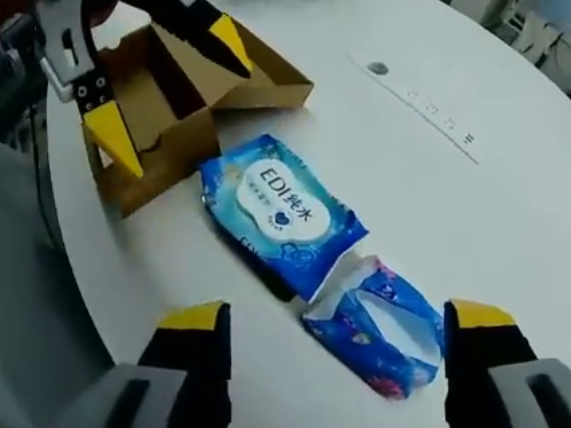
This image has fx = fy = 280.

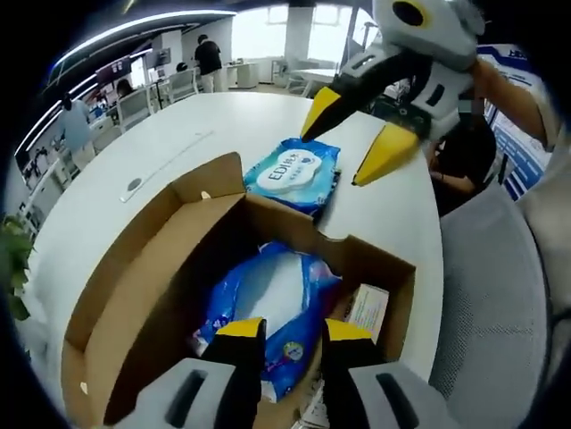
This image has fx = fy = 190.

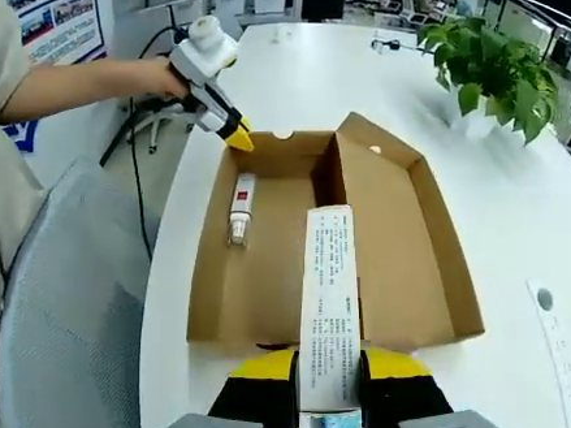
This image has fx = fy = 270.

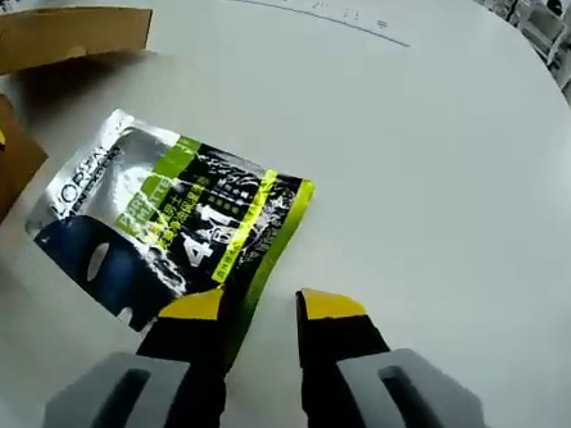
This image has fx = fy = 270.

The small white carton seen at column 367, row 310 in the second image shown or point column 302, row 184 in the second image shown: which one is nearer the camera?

small white carton seen at column 367, row 310 in the second image shown

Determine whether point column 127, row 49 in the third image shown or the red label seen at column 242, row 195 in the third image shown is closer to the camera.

red label seen at column 242, row 195 in the third image shown

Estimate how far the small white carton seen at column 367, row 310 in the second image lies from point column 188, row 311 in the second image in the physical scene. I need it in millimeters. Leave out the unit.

140

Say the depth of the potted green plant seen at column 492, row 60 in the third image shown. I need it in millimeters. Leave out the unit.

362

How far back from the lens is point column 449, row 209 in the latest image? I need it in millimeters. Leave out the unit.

167

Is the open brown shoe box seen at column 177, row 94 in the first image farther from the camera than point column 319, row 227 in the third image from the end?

Yep.

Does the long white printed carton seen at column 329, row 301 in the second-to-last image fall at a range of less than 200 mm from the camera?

Yep.

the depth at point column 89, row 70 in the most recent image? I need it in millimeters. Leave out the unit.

196

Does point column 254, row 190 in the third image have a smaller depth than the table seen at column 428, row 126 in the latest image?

Nope.

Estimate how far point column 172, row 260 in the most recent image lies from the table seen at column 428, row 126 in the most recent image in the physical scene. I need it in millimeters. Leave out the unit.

215

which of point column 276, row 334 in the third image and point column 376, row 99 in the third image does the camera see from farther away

point column 376, row 99 in the third image

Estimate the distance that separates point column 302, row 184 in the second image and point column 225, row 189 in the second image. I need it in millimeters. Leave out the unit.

100

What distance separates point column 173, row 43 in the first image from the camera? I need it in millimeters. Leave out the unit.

373

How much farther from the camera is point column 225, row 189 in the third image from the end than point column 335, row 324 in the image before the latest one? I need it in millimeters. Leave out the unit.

59

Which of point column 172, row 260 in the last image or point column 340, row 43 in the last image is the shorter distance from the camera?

point column 172, row 260 in the last image

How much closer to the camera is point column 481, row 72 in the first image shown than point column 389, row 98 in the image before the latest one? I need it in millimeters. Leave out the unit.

179

